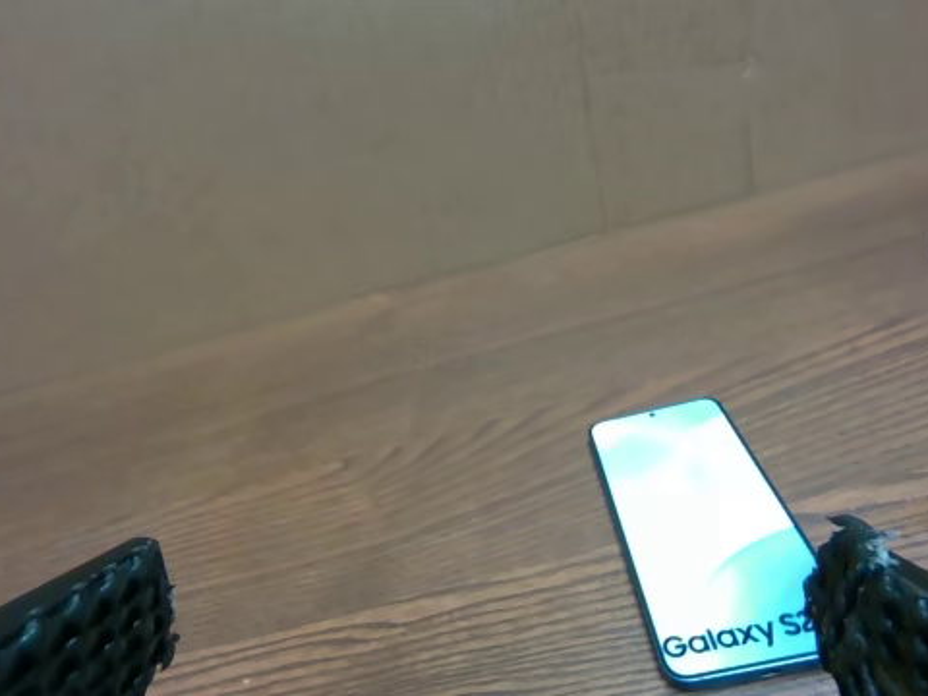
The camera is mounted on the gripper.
Is the phone at (714, 542) sitting left or right of the fingertips? -> right
I need the approach-axis distance from the fingertips to the phone at (714, 542). In cm, please. -> 14.1
